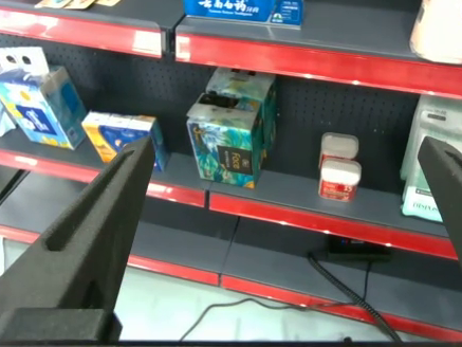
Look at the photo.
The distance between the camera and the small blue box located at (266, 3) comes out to 19.5 inches.
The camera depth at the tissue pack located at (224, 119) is 26.1 inches.
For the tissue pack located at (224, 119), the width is 5.9 inches.
